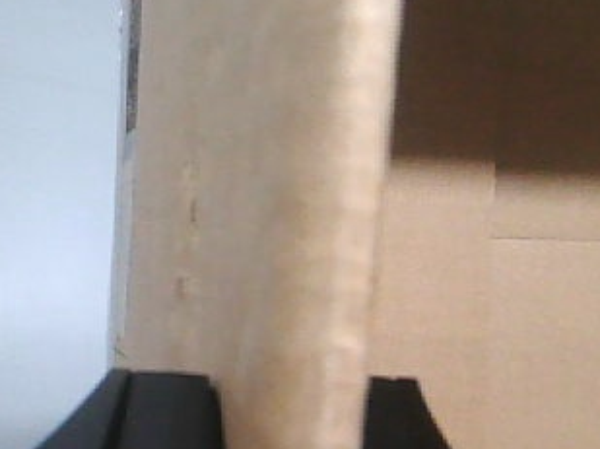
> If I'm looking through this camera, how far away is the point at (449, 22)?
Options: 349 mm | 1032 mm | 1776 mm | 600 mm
349 mm
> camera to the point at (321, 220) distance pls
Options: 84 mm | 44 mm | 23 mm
84 mm
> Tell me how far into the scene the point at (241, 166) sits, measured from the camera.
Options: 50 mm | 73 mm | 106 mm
106 mm
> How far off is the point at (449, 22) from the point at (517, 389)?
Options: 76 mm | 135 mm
135 mm
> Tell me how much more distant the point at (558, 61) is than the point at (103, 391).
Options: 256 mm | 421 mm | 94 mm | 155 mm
256 mm
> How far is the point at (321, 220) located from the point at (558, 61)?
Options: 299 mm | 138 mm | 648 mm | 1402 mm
299 mm
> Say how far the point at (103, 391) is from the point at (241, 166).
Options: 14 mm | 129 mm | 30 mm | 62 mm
30 mm
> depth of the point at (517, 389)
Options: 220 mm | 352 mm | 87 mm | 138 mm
352 mm
